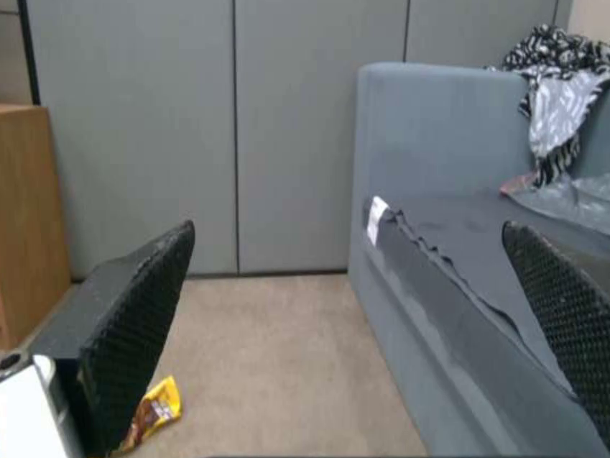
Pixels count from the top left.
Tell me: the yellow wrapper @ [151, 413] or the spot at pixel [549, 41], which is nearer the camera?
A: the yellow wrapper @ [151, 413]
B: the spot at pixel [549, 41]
A: the yellow wrapper @ [151, 413]
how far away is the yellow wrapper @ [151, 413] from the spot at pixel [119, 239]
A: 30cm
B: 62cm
B: 62cm
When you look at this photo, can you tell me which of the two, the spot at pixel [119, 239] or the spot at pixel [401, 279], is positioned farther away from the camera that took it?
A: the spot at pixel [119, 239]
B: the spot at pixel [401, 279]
A: the spot at pixel [119, 239]
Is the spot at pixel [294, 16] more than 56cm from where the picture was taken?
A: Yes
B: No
A: Yes
